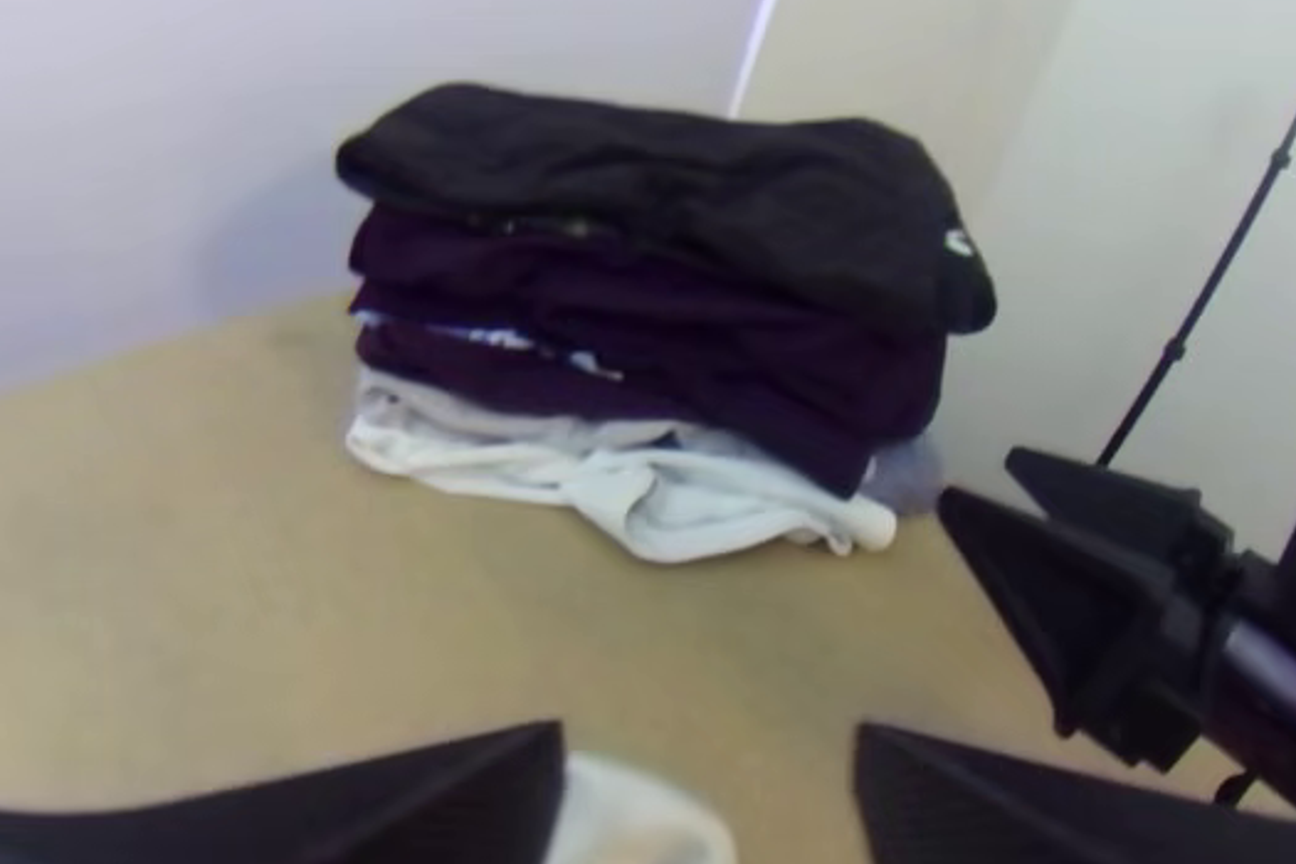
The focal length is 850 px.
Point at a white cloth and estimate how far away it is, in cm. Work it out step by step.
Location: (694, 502)
Endpoints: (350, 429), (892, 537)
Size in the image = sqrt((892 - 350)^2 + (537 - 429)^2) = 553 px
True size: about 29.7 cm
Depth = focal length * true size / size in the image = 850 * 29.7 / 553 = 45.7 cm
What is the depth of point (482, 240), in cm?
36.2
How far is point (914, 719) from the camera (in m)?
0.404
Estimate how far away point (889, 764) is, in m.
0.098
